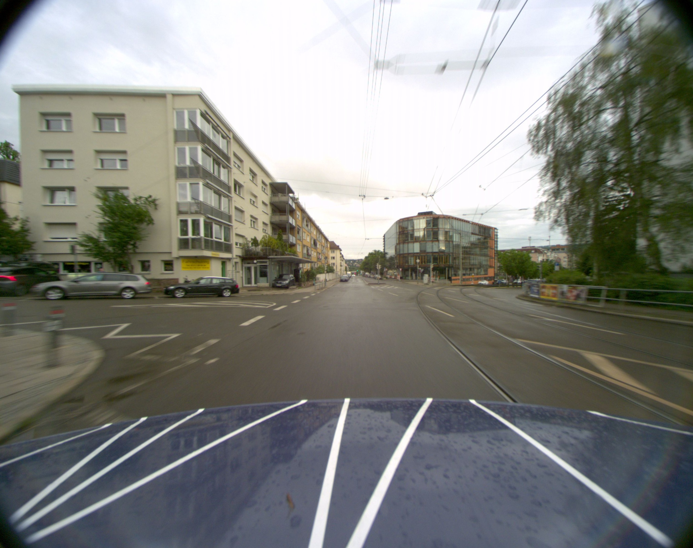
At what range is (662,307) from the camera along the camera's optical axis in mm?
10070

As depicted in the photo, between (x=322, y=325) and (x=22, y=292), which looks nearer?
(x=322, y=325)

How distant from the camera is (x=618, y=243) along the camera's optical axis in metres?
13.7

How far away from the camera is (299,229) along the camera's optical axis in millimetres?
44335

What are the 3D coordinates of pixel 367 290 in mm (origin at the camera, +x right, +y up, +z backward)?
(1700, -1236, -21421)

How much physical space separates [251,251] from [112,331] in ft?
65.7

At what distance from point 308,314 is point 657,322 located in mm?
11894

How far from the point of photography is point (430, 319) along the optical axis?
8185 mm

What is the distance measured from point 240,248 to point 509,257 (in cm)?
4238

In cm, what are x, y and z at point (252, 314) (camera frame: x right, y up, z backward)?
(-386, -153, -986)

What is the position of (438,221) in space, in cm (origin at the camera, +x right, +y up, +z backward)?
(2539, 1546, -6818)

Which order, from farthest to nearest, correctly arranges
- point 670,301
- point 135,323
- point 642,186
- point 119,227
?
point 119,227, point 642,186, point 670,301, point 135,323

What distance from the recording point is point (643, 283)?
11.1 metres

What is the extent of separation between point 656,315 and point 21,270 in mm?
28450

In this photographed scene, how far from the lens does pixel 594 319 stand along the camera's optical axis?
8331 mm

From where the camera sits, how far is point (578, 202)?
14901 mm

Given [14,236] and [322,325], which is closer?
[322,325]

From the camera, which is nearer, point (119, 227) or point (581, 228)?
point (581, 228)

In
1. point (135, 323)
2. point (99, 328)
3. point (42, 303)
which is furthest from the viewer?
point (42, 303)

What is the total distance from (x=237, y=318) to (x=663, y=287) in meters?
17.6

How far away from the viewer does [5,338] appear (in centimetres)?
580

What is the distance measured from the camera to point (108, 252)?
18258 mm

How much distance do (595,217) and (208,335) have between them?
20.4 metres
